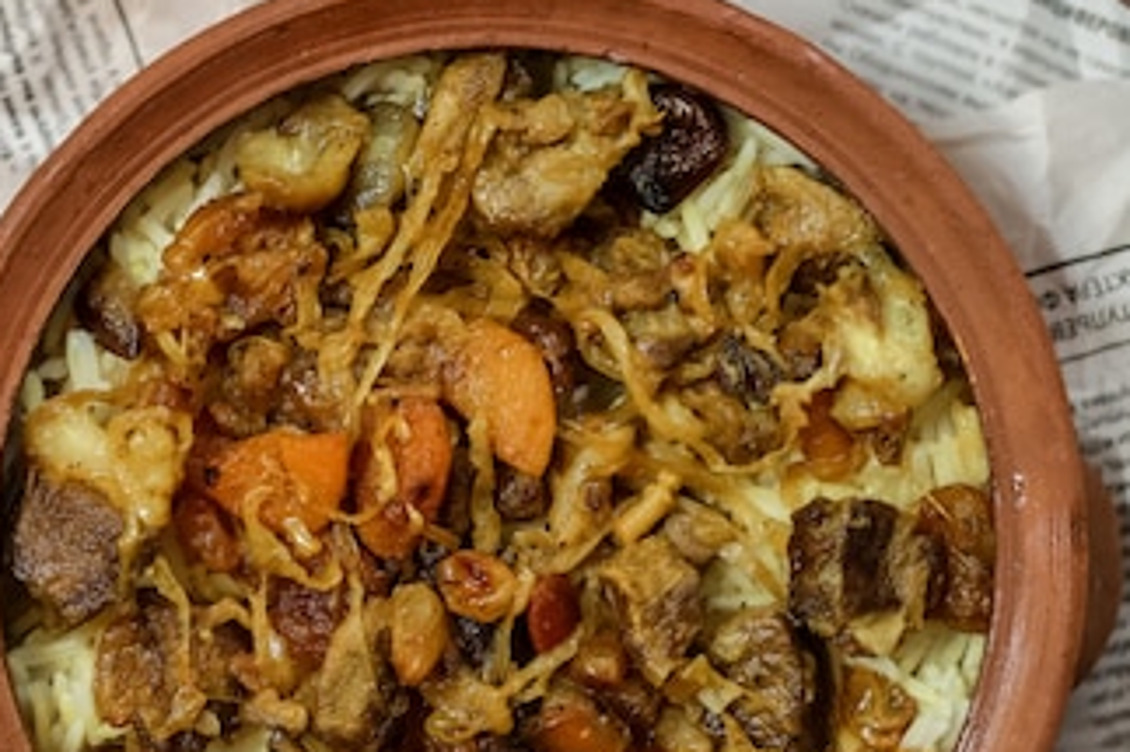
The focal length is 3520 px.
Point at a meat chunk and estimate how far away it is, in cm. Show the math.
Pixel: (554, 159)
Opposite edges: (481, 218), (634, 89)
Apparent span = √((634 − 481)² + (218 − 89)²) = 200 px
Physical span ≈ 3.6 cm
Depth = focal length × physical span ÷ apparent span = 3520 × 3.6 ÷ 200 = 63.4 cm
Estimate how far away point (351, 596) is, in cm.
63.4
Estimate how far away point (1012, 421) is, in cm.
61.9
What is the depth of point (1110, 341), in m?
0.693
